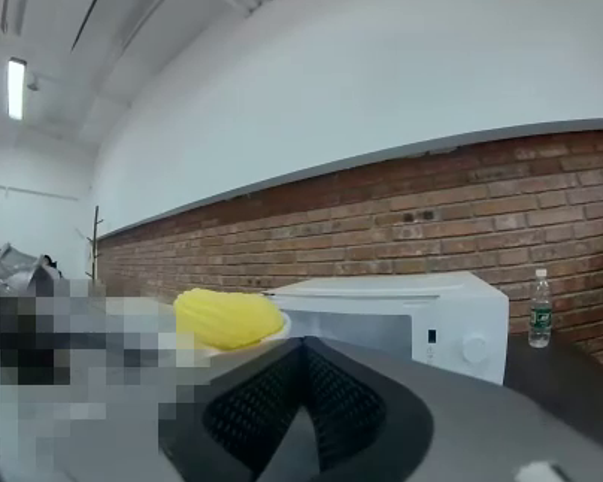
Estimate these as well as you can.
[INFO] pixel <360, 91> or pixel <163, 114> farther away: pixel <163, 114>
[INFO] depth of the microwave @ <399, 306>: 337 mm
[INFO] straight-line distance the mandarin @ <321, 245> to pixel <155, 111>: not in view
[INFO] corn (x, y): <229, 318>
